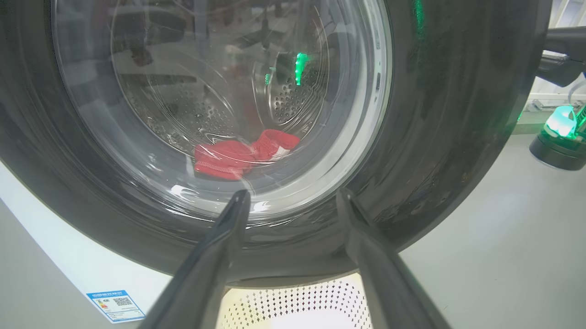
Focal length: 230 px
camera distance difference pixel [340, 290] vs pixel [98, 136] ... 18.7 centimetres
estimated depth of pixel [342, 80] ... 27.8 centimetres
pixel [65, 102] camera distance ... 21.9 centimetres
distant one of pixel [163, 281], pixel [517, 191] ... Pixel [517, 191]
